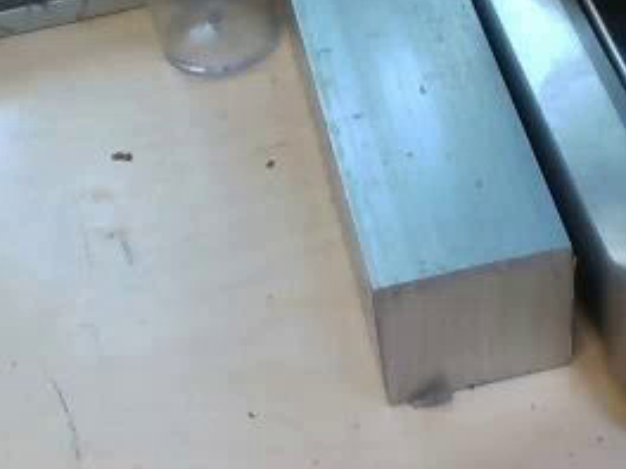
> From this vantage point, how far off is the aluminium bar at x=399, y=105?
Somewhere near 386 millimeters.
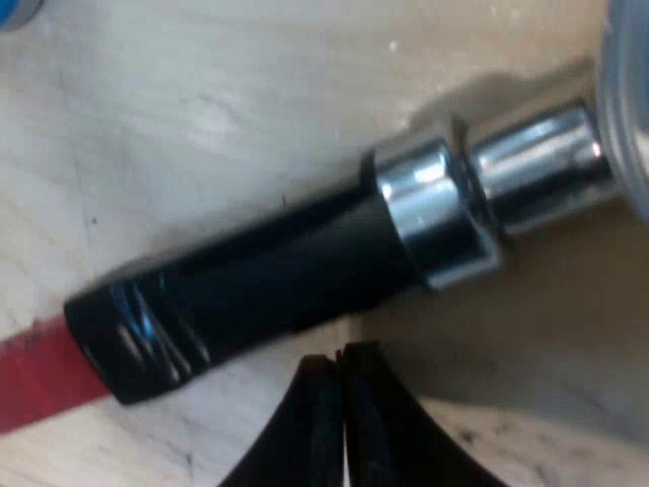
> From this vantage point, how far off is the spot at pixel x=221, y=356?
Somewhere near 114 millimeters.
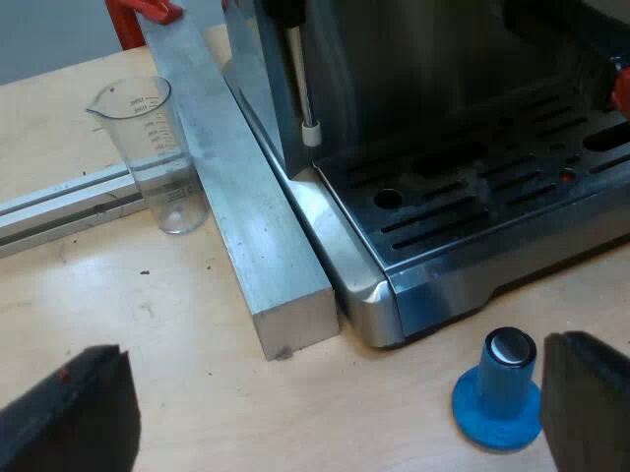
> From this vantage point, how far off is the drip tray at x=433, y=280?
Somewhere near 349 millimeters.
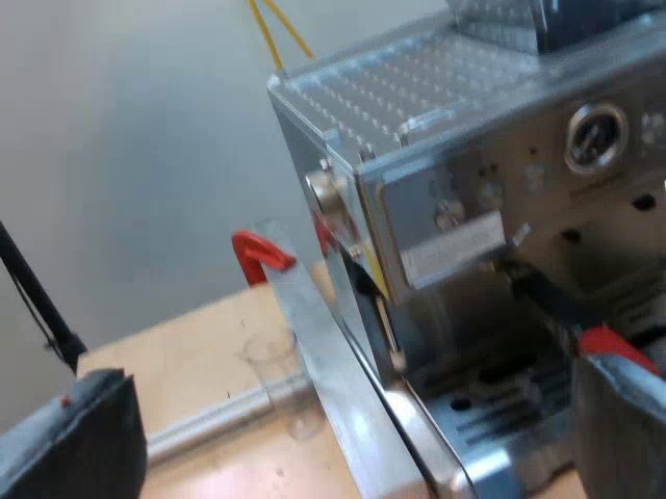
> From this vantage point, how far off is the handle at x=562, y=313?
Somewhere near 399 millimeters.
